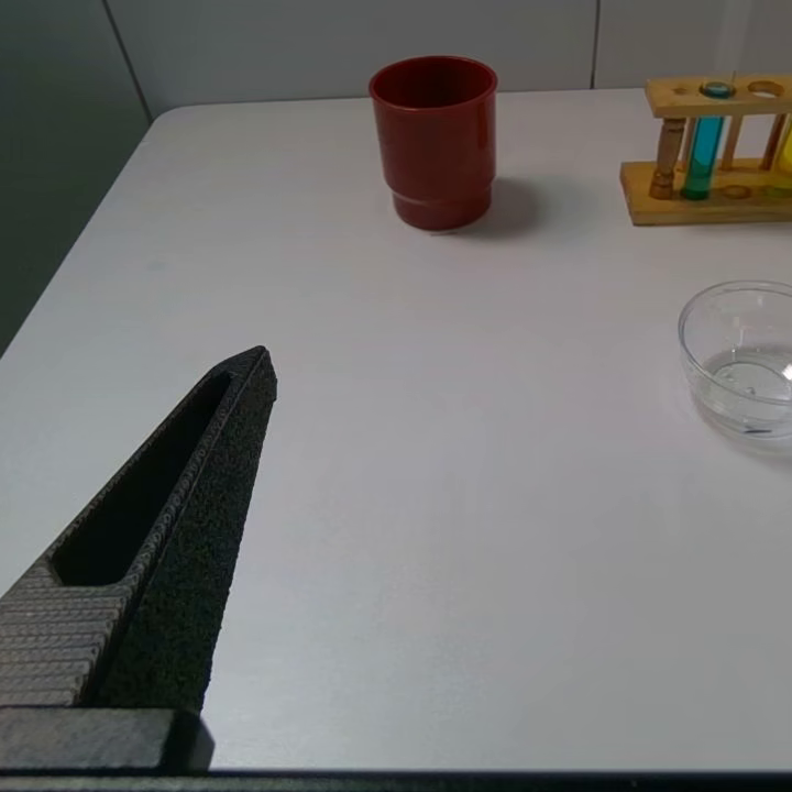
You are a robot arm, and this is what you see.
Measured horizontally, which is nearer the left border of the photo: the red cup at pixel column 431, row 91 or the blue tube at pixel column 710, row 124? the red cup
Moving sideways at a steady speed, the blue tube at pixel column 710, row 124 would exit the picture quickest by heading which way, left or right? right
